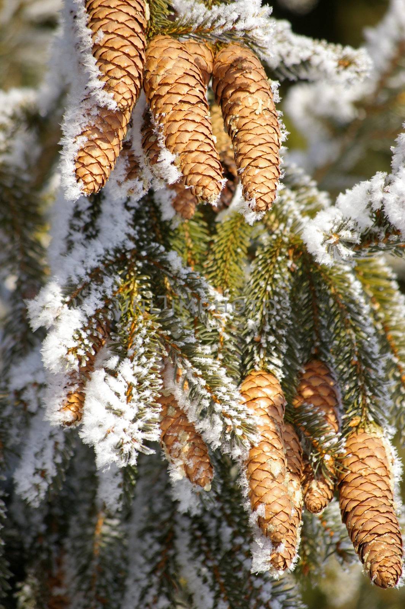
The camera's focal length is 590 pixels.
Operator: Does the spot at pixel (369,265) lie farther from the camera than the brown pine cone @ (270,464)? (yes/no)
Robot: Yes.
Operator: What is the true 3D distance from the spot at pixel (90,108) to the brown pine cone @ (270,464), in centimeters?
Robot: Roughly 24.1 centimeters in a straight line.
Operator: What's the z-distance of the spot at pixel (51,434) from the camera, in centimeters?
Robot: Approximately 46.7 centimeters.
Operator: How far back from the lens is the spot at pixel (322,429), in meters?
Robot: Looks like 0.408 meters.
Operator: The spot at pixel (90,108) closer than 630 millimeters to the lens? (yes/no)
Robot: Yes.
